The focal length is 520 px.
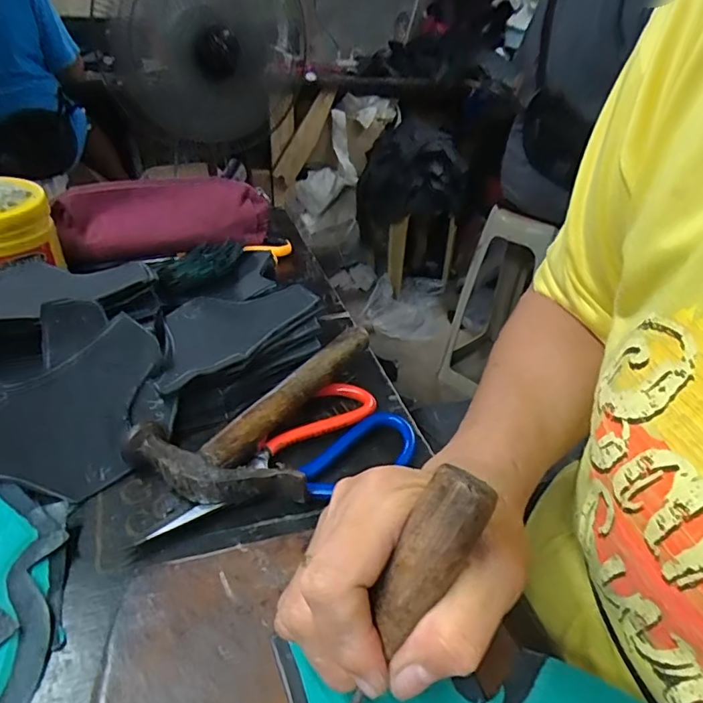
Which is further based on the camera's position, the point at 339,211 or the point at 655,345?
the point at 339,211

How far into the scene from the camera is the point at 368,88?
181.3cm

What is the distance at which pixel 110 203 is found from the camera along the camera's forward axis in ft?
1.801

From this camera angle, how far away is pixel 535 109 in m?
1.093

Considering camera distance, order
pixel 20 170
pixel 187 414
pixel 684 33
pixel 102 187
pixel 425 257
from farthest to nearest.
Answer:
pixel 425 257 → pixel 20 170 → pixel 102 187 → pixel 187 414 → pixel 684 33

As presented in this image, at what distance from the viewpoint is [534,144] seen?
43.26 inches

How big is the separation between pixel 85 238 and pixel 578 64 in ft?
3.185

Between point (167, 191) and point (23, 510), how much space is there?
38.4cm

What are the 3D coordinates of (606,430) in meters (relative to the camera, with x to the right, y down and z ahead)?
(0.113, 0.035, 0.229)

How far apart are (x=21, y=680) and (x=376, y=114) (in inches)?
76.54

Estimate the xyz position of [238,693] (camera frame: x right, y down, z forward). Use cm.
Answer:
(-4.6, 13.7, 20.7)

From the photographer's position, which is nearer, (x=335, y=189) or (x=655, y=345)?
(x=655, y=345)

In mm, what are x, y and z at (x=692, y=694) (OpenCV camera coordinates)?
(133, 134, 201)

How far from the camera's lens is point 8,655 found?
0.227m

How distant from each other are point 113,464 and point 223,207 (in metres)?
0.337

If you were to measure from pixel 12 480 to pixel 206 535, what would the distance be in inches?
4.44

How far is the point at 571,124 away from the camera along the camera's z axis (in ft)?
3.437

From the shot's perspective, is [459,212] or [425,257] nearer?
[459,212]

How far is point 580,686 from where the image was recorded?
21.2cm

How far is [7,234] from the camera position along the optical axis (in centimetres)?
44.1

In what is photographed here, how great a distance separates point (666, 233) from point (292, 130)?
1841 millimetres

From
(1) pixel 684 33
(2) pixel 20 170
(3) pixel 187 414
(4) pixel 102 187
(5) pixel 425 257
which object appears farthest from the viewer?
(5) pixel 425 257

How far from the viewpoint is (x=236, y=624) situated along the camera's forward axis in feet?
0.756
